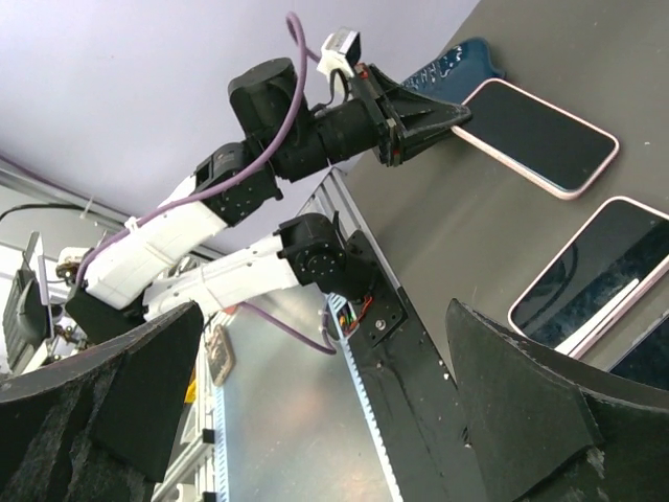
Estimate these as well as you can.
Estimate the camera's range to the phone at (549, 145). -> ~41.0 cm.
